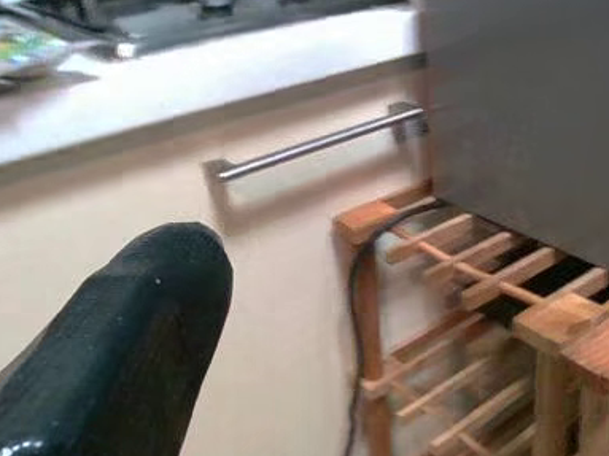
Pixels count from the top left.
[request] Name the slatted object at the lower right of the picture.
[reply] It is a wooden rack with slatted shelves.
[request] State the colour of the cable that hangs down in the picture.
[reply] Black.
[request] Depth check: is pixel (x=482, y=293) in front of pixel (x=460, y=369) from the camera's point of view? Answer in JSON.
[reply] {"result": true}
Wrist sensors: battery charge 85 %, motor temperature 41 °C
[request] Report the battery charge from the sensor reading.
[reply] 85 %
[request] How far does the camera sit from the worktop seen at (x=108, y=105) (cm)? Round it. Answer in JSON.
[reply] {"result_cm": 44}
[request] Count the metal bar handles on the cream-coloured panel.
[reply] One handle.
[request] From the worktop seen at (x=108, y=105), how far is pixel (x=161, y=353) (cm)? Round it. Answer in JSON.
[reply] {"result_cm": 39}
